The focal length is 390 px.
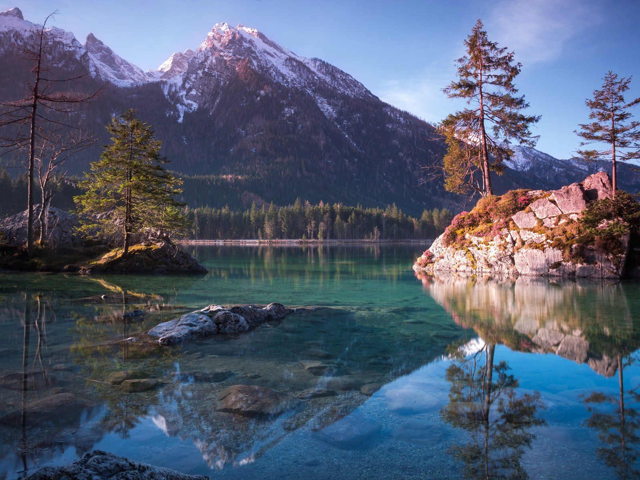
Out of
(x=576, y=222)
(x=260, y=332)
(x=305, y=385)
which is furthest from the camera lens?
(x=576, y=222)

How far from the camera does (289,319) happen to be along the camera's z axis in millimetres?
12674

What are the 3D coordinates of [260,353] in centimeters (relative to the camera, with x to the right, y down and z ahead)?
(-135, 256, 885)

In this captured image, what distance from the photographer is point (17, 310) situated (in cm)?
1275

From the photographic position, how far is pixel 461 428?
5.23 metres

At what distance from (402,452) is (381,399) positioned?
161 cm

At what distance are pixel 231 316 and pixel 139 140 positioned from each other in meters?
20.7

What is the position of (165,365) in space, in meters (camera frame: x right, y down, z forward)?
(-3.05, 2.47, 7.68)

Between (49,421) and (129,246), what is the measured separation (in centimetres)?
2728

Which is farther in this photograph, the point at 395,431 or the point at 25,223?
the point at 25,223

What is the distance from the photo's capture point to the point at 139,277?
2481 centimetres

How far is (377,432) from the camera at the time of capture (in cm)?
514

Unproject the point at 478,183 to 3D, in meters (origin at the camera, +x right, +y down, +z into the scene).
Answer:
(11.61, -4.18, 29.32)

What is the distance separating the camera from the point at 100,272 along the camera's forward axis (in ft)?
86.5

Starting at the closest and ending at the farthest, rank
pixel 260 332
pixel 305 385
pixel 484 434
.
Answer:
pixel 484 434 < pixel 305 385 < pixel 260 332

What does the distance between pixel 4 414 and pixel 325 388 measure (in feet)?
15.2

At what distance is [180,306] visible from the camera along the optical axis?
14.4 metres

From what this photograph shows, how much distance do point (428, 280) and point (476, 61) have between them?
685 inches

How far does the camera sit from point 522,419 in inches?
218

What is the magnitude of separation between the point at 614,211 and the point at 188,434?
28.2 metres

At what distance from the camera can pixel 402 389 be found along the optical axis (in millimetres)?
6699

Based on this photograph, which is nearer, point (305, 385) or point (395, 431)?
point (395, 431)
